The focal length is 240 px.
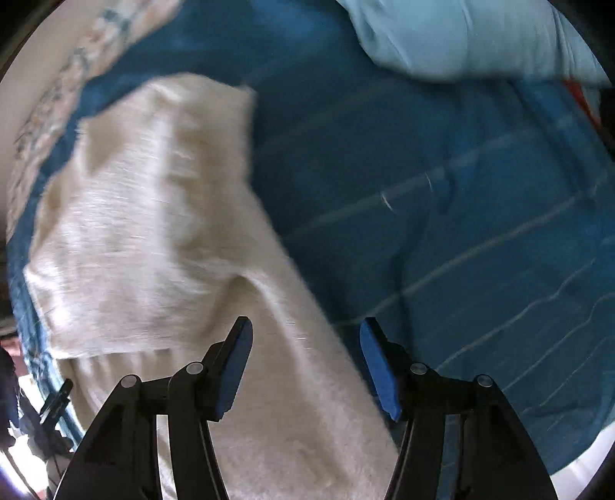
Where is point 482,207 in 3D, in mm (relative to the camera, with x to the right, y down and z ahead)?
(129, -41, 146)

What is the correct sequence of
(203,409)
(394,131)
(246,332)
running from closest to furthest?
(203,409) → (246,332) → (394,131)

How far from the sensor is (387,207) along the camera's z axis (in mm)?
160

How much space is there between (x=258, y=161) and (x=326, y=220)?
2.78 inches

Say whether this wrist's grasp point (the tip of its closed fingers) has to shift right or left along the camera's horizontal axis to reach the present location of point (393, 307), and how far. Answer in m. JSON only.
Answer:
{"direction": "right", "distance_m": 0.056}

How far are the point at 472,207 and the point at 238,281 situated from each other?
0.17 meters

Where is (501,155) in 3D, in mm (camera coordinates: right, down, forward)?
(160, -89, 141)

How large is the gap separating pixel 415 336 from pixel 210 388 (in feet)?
0.46

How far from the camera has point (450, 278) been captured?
0.15m

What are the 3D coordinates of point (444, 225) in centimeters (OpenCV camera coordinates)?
(9.4, -2.5, 15.3)

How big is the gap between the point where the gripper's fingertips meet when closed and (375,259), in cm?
6.7

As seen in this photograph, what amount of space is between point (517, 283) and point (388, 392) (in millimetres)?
154

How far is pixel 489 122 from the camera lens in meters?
0.14

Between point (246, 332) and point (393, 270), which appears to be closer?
point (246, 332)

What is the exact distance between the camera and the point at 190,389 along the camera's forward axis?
0.212 feet

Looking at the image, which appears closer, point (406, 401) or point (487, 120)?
point (406, 401)

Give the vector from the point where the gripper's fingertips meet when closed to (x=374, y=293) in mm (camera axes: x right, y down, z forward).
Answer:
(43, -15, 35)

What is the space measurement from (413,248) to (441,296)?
0.04 meters

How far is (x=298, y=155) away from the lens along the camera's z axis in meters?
0.17

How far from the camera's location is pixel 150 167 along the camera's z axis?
0.428 feet

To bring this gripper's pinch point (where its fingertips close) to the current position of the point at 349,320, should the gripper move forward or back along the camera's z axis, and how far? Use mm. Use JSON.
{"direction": "forward", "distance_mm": 39}

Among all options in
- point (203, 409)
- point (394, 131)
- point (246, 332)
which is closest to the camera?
point (203, 409)

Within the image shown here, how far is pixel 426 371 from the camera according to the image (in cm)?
7.5

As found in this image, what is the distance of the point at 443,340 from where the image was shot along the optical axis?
0.506 ft

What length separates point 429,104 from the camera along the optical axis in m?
0.15

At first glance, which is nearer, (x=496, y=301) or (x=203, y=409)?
(x=203, y=409)

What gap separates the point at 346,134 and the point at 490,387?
17.5 cm
